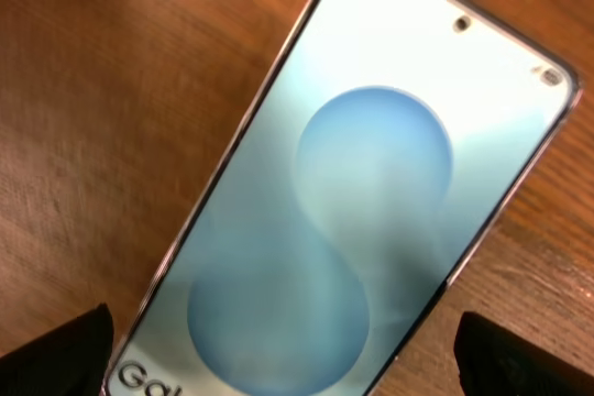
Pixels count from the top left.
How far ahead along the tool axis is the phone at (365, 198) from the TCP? The phone at (365, 198) is 18 mm ahead.
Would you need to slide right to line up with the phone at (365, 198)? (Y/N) Y
